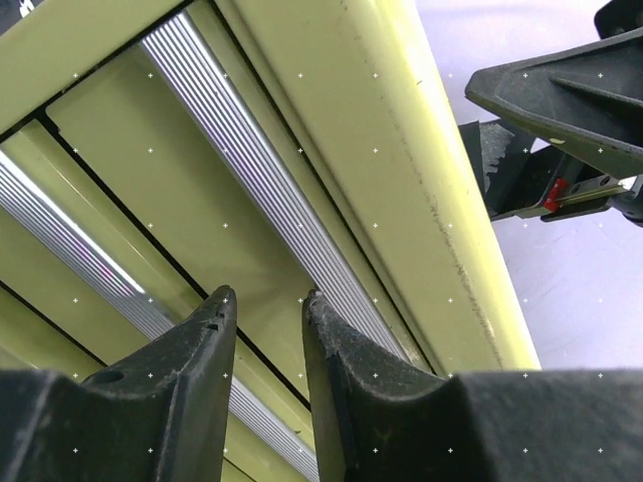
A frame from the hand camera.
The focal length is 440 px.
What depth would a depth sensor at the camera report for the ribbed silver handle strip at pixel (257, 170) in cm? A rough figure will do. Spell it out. twelve centimetres
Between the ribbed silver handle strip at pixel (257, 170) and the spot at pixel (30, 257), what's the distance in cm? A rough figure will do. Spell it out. eight centimetres
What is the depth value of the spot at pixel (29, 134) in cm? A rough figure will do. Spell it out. eleven centimetres
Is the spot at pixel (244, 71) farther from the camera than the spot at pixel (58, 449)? yes
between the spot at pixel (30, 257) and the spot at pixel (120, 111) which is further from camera the spot at pixel (30, 257)
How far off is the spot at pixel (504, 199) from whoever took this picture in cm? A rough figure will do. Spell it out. thirty centimetres
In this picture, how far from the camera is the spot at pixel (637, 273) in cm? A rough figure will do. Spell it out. fifty-two centimetres
